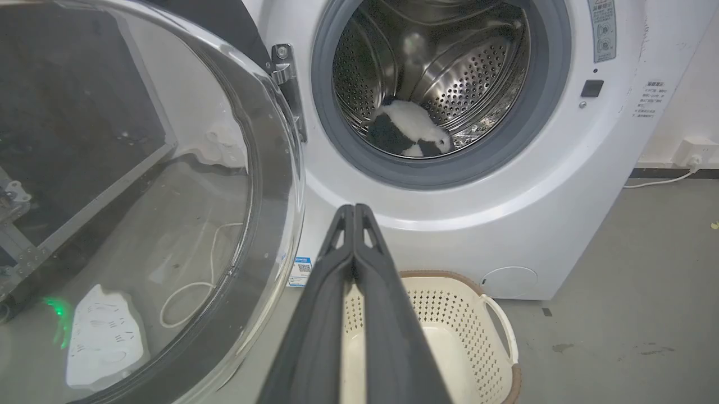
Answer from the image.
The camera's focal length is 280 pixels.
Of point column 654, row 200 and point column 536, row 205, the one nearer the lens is point column 536, row 205.
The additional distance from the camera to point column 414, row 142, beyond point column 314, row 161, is sixteen centimetres.
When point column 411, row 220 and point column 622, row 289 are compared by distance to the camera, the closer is point column 411, row 220.
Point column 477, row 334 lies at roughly forty-nine centimetres from the camera.
